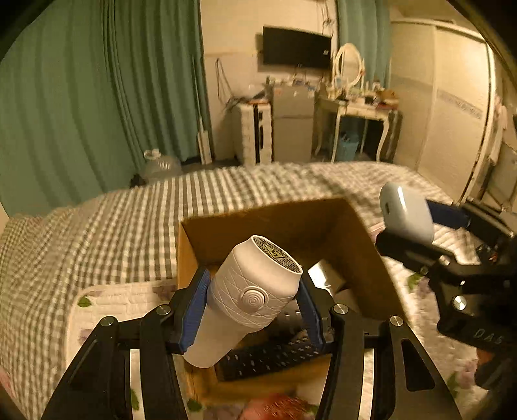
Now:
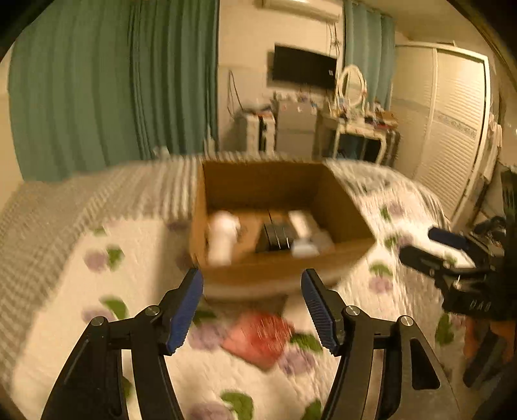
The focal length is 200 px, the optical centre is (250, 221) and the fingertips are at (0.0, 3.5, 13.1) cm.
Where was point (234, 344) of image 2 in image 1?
out of view
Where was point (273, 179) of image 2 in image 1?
[275, 222]
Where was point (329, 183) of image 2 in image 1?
[349, 223]
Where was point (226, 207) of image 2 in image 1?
[221, 260]
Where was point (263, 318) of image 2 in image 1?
[276, 400]
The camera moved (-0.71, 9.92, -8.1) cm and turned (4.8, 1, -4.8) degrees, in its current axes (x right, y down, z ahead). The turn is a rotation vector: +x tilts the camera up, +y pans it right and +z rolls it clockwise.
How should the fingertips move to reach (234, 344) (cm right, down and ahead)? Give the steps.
Match in image 1: out of view, so can't triangulate
Depth: about 20.2 cm
Right of the camera: about -1.8 cm
Down from the camera: about 14.5 cm
Offset = (right, down, depth) - fingertips = (-1.8, 14.5, 20.2) - (0.0, 3.5, 13.1) = (-1.8, 11.0, 7.1) cm
Between the fingers? no
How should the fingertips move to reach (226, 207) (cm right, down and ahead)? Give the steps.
Match in image 1: (221, 260)
Lens distortion: small
With the camera's turn undone = (221, 260) rotated by (-4.8, -1, 4.8) degrees = (213, 275)
Shift in y = 275 - 207 = 68 px
Pixels from centre = 275 - 221 = 54 px
Depth = (focal length * move down - pixels from centre * move ahead) / shift = (200 * 9.92 - 54 * (-8.1)) / 68 = (1984 - (-437.4)) / 68 = 2421.4 / 68 = 35.6 cm
Right of the camera = (x - centre x) * depth / focal length = (226 - 250) * 35.6 / 200 = -4.3 cm
Down from the camera = (y - centre y) * depth / focal length = (207 - 221) * 35.6 / 200 = -2.5 cm
Offset = (right, down, depth) - fingertips = (-4.3, -2.5, 35.6) - (0.0, 3.5, 13.1) = (-4.3, -6.0, 22.5) cm
Between the fingers? no
